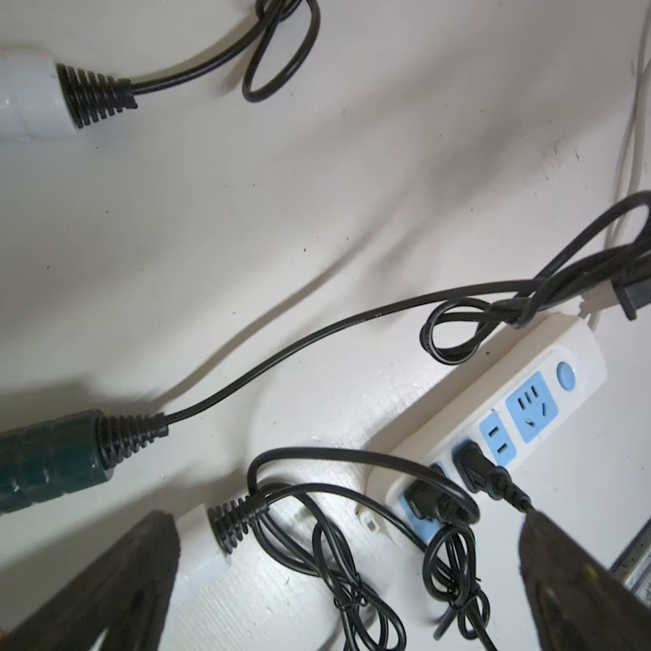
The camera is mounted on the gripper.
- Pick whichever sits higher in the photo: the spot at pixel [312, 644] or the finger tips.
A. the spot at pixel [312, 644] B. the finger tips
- B.
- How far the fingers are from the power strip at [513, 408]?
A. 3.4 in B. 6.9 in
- B.
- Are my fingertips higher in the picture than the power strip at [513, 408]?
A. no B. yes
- A.
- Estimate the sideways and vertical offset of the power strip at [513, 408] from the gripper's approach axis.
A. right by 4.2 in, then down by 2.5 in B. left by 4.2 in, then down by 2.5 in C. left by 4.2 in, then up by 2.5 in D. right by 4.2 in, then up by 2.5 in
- A.
